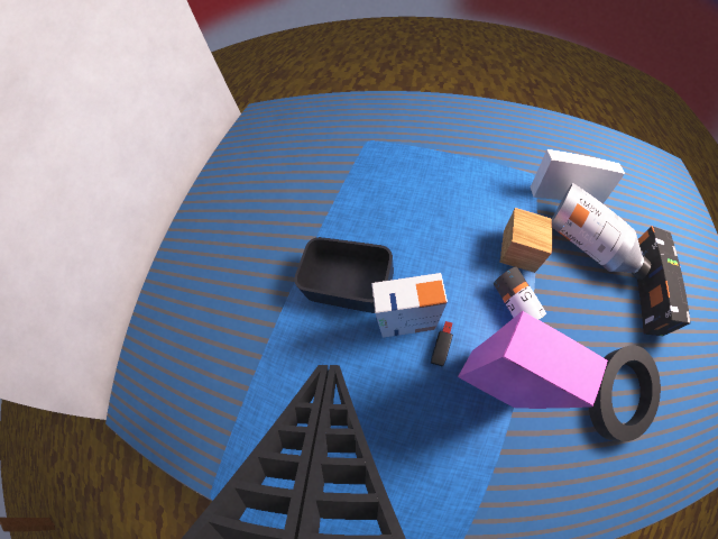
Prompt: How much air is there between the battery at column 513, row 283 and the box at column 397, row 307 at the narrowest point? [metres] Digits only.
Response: 0.073

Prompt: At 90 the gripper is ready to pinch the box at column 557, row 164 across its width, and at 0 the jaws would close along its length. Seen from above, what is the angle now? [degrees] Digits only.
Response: 5

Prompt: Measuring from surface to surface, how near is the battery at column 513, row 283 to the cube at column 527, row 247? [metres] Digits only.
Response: 0.013

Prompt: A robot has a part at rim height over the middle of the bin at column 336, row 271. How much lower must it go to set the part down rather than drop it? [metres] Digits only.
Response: 0.032

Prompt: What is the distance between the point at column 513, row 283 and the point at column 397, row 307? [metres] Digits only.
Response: 0.139

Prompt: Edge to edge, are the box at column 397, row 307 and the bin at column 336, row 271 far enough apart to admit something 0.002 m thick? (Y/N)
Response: Y

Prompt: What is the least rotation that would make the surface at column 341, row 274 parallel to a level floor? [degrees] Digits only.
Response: 0

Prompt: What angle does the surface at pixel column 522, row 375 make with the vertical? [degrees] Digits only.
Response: 0

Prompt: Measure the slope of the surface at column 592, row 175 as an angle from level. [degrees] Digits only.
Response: 90

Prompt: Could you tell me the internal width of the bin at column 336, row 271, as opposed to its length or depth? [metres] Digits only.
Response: 0.059

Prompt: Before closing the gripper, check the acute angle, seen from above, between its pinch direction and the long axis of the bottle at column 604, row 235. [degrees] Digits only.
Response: 43

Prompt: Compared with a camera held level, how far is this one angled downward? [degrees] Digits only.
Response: 62

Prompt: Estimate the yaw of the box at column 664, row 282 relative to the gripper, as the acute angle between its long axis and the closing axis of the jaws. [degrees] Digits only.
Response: 76

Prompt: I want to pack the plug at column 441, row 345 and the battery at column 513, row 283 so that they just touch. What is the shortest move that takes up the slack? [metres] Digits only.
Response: 0.062

